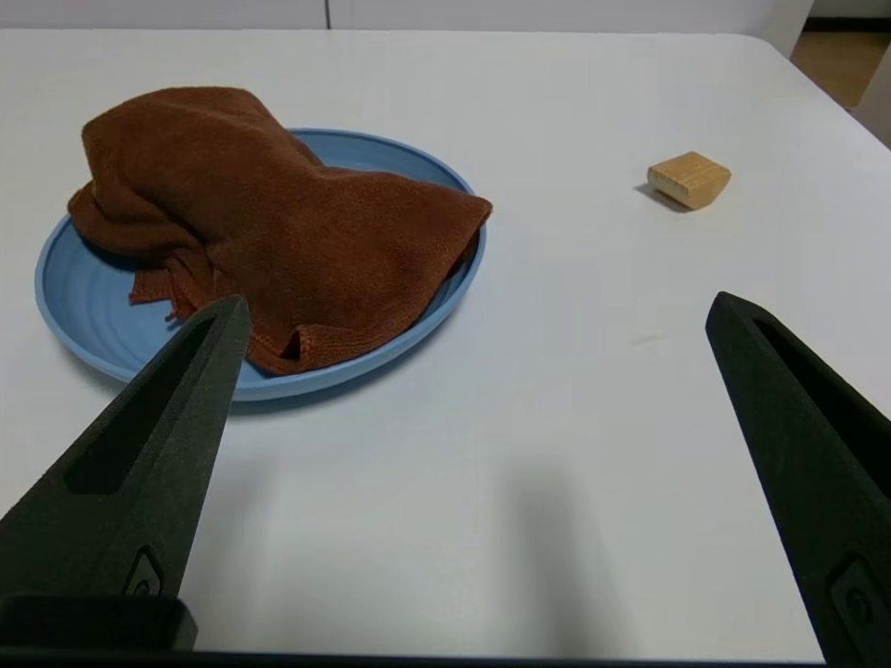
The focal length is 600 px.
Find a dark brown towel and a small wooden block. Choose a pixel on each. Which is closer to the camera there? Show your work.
Dark brown towel: pixel (270, 219), depth ≈ 23.9 cm
Small wooden block: pixel (689, 178), depth ≈ 33.0 cm
Depths: 23.9 < 33.0
Closer: dark brown towel
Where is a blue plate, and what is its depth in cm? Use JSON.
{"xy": [85, 297], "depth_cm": 26.7}
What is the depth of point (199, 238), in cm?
26.9
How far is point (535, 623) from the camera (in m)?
0.178
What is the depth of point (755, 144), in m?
0.403
